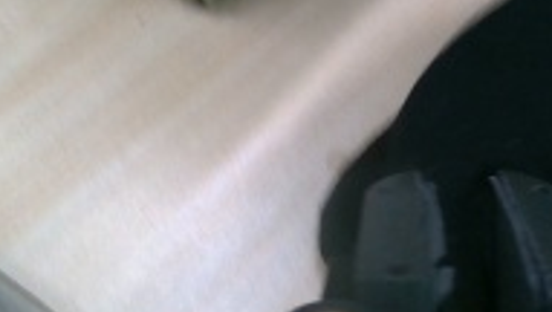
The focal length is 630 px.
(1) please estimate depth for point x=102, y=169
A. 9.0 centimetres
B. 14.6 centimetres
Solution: B
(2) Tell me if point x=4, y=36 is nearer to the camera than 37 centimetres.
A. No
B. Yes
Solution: B
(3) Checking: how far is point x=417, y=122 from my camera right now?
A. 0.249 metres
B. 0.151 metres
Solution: B
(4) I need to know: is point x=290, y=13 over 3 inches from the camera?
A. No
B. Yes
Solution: B
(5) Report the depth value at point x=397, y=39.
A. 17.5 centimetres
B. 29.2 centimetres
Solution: A
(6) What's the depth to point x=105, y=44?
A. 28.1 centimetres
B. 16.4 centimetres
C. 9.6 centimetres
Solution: B
